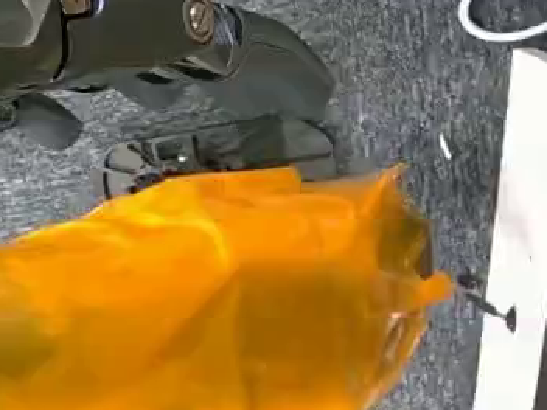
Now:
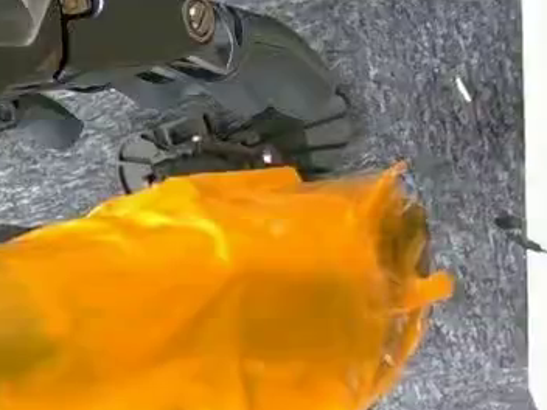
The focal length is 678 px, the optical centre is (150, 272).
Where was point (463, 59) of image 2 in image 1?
[449, 118]
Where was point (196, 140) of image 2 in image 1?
[182, 160]
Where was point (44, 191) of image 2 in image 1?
[26, 186]
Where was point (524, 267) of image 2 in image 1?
[480, 323]
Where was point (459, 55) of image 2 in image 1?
[445, 113]
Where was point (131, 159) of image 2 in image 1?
[116, 167]
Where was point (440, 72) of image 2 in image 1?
[425, 127]
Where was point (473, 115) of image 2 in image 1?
[451, 172]
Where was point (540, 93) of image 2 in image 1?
[515, 163]
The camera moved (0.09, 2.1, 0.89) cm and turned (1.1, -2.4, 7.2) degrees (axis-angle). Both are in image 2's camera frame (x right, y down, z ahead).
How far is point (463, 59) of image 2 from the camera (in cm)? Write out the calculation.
In image 1: (449, 118)
Lens distortion: small
Corrected for the turn = (449, 118) rotated by (-1.1, 2.4, -7.2) degrees = (461, 90)
Disparity in y = 90 - 59 = 31 px
Pixels from centre = 90 - 272 = -182 px
Depth = (focal length · move down - pixels from centre · move ahead) / disparity = (678 · 2.1 - (-182) · 0.89) / 31 = (1423.8 - (-161.98)) / 31 = 1585.78 / 31 = 51.2 cm
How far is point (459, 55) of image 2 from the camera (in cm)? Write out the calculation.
In image 1: (445, 113)
Lens distortion: small
Corrected for the turn = (445, 113) rotated by (-1.1, 2.4, -7.2) degrees = (456, 86)
Disparity in y = 86 - 55 = 31 px
Pixels from centre = 86 - 272 = -186 px
Depth = (focal length · move down - pixels from centre · move ahead) / disparity = (678 · 2.1 - (-186) · 0.89) / 31 = (1423.8 - (-165.54)) / 31 = 1589.34 / 31 = 51.3 cm
